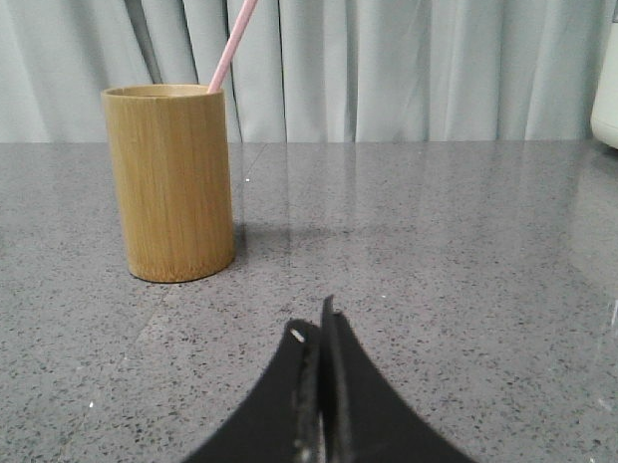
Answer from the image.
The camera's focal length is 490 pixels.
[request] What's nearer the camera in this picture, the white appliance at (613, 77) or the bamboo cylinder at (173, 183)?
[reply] bamboo cylinder
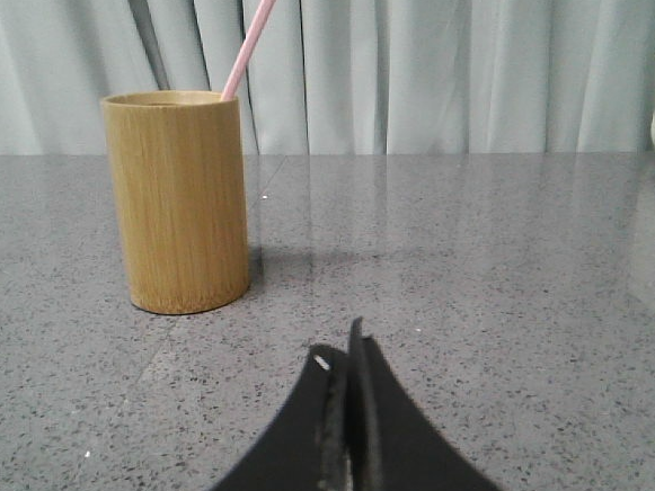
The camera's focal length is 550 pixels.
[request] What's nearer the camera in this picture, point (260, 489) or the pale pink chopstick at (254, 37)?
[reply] point (260, 489)
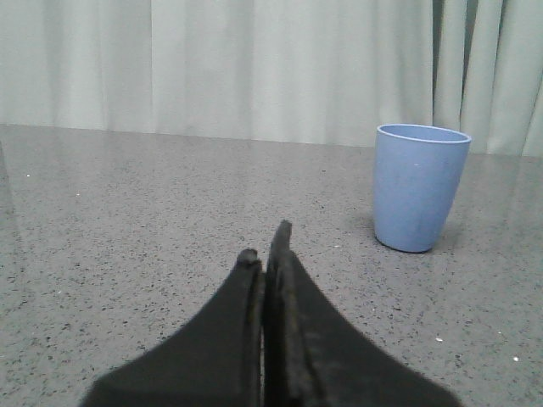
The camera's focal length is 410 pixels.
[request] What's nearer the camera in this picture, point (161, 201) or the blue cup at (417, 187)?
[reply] blue cup at (417, 187)
